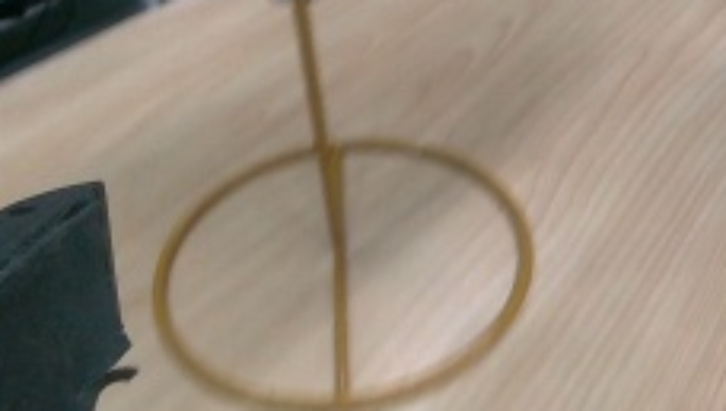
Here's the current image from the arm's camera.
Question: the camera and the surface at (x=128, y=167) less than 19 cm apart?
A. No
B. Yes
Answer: A

